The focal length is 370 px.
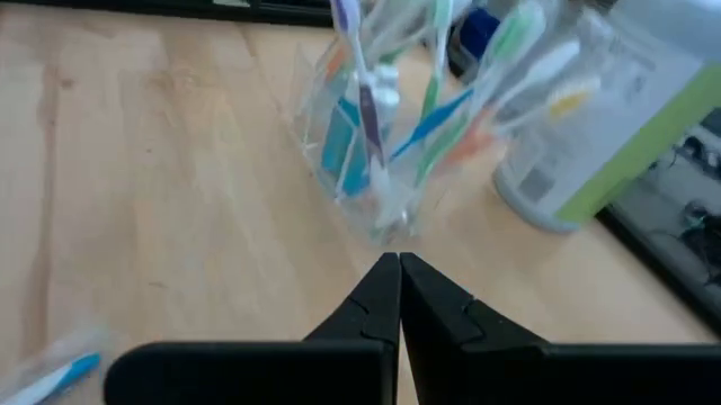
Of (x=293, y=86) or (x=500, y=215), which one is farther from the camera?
(x=293, y=86)

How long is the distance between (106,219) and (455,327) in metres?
0.27

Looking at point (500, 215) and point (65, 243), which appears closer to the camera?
point (65, 243)

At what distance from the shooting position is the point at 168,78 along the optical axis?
0.37 meters

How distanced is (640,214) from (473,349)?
46.2 cm

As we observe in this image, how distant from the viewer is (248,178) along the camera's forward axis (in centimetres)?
30.8

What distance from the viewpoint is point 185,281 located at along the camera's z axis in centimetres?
23.4

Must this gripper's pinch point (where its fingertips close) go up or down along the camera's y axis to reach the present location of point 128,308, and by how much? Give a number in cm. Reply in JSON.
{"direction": "down", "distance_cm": 4.4}

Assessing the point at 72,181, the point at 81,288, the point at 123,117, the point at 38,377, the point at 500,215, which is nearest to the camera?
the point at 38,377

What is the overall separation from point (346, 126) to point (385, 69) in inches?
2.16

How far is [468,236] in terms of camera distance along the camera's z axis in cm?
33.1

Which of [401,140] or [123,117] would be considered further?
[123,117]

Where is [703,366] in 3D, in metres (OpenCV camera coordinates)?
(0.032, 0.015, 0.034)

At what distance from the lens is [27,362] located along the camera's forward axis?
184 mm

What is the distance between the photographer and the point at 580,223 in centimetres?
36.1

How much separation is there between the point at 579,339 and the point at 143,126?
406 millimetres

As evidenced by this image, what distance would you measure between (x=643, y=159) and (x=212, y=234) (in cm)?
34.8

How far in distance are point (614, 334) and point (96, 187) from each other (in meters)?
0.42

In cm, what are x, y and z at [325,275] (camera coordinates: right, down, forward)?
(-2.7, 5.2, 26.5)

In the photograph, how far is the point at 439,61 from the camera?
272mm

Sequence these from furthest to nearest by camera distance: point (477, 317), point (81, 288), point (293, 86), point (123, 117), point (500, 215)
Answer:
1. point (293, 86)
2. point (500, 215)
3. point (123, 117)
4. point (81, 288)
5. point (477, 317)

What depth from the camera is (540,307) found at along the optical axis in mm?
298

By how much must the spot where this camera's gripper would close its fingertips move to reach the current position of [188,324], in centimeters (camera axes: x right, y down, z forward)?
(-11.5, 5.4, 10.8)

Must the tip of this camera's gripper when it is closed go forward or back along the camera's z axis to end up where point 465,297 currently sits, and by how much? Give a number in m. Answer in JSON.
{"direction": "back", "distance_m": 0.035}

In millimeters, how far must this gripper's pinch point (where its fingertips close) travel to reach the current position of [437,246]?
211

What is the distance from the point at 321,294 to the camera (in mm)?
254

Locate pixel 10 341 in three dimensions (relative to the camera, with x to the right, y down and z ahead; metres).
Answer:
(-0.183, 0.071, 0.188)
